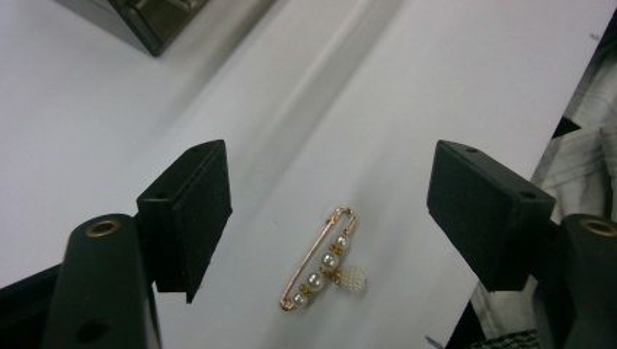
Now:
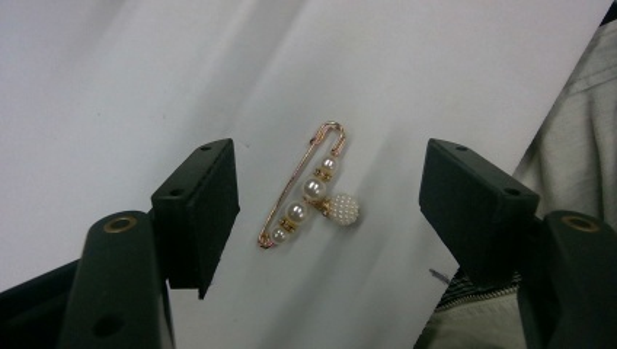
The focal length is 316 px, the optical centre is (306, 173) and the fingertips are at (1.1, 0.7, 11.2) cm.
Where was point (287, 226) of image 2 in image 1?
[306, 291]
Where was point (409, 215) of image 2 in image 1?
[409, 286]
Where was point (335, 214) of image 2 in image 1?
[345, 283]
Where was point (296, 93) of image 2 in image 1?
[316, 183]
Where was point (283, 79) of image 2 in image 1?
[306, 171]
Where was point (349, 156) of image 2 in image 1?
[358, 235]
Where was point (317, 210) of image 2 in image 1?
[331, 279]
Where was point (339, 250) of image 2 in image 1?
[348, 315]
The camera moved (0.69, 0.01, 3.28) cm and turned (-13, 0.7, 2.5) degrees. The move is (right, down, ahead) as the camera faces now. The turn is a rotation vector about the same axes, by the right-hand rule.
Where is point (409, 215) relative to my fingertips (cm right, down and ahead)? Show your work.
Match in image 1: (409, 286)
Lens distortion: small
Corrected for the turn = (409, 286) rotated by (13, -0.7, -2.5) degrees = (403, 206)
Disparity in y = 206 - 215 = -9 px, too small to triangulate
Estimated depth: about 12.5 cm
Right of the camera = (x - centre x) * depth / focal length = (409 - 306) * 12.5 / 316 = 4.1 cm
Down from the camera = (y - centre y) * depth / focal length = (215 - 173) * 12.5 / 316 = 1.7 cm
From the fingertips = (right, down, depth) - fingertips = (4.1, 1.7, 12.5) - (1.1, 0.7, 11.2) = (3.0, 1.0, 1.3) cm
Between the fingers? maybe
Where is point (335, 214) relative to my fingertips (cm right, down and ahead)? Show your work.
Match in image 1: (345, 283)
Lens distortion: small
Corrected for the turn = (345, 283) rotated by (13, -0.7, -2.5) degrees = (342, 206)
Disparity in y = 206 - 214 = -8 px, too small to triangulate
Estimated depth: about 12.4 cm
Right of the camera = (x - centre x) * depth / focal length = (335 - 306) * 12.4 / 316 = 1.1 cm
Down from the camera = (y - centre y) * depth / focal length = (214 - 173) * 12.4 / 316 = 1.6 cm
From the fingertips = (right, down, depth) - fingertips = (1.1, 1.6, 12.4) - (1.1, 0.7, 11.2) = (0.0, 0.9, 1.2) cm
Between the fingers? maybe
